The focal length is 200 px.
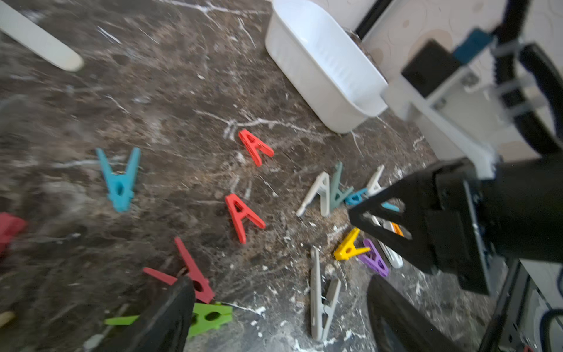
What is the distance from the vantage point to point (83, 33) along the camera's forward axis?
21.7 centimetres

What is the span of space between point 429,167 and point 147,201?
0.758ft

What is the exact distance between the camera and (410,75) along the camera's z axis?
0.471 feet

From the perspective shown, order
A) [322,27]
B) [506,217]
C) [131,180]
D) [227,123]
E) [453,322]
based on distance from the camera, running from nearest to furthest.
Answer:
[506,217], [131,180], [227,123], [453,322], [322,27]

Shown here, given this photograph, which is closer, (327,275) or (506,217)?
(506,217)

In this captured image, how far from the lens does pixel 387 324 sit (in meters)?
0.079

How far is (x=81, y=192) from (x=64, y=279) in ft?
0.198

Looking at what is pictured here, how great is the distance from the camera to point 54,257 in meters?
0.138

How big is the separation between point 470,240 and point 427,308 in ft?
0.798

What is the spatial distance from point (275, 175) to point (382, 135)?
29.5 centimetres

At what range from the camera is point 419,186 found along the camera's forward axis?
0.433 feet

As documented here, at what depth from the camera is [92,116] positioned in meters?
0.187

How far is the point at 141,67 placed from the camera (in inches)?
9.14

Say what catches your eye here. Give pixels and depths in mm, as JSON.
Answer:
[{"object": "grey clothespin", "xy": [317, 305], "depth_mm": 195}]

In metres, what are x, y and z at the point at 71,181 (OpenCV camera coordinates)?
(-0.168, 0.005, 0.160)

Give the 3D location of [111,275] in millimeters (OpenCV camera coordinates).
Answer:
(-125, 71, 148)

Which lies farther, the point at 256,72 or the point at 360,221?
the point at 256,72

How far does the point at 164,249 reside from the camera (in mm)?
169
